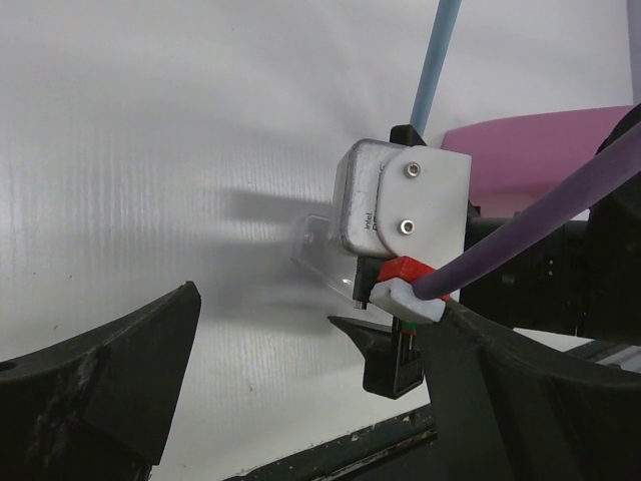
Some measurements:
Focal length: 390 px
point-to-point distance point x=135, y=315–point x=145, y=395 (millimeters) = 22
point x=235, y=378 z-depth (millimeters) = 259
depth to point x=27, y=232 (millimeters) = 199
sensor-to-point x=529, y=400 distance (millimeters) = 67
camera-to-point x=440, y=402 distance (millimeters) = 116
